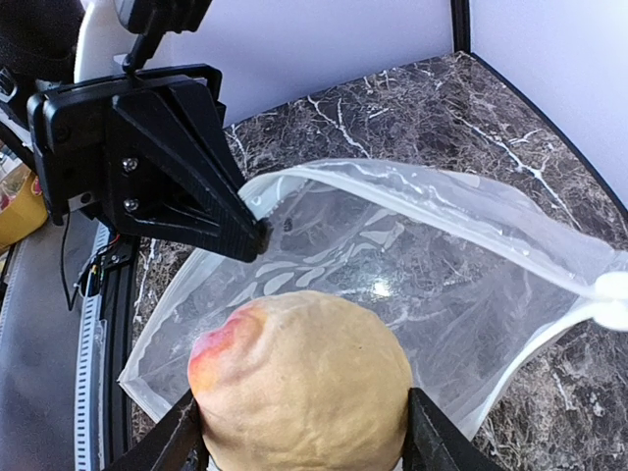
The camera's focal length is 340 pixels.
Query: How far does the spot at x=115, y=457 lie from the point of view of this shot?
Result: roughly 33.0 cm
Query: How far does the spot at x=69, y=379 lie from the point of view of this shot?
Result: roughly 41.8 cm
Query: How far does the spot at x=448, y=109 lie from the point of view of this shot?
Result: roughly 49.2 cm
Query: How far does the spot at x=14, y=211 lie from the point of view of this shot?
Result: roughly 61.4 cm
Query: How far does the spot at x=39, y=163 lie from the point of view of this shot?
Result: roughly 10.9 cm
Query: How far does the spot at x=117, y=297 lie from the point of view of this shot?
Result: roughly 47.8 cm
